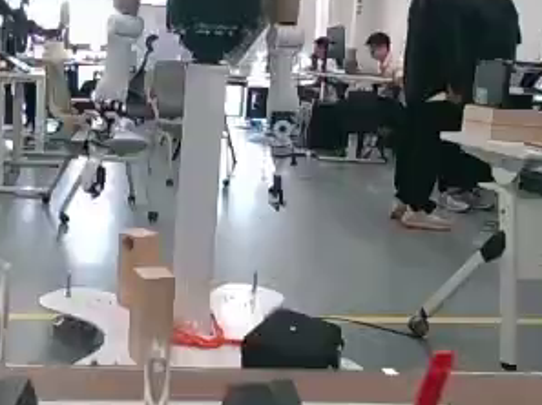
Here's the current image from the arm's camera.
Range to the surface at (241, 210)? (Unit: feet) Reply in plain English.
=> About 14.3 feet.
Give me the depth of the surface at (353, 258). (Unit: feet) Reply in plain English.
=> Around 11.7 feet.
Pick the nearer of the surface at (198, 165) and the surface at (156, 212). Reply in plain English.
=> Closer: the surface at (198, 165)
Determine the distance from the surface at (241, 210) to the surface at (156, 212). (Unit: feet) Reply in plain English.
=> About 1.8 feet apart.
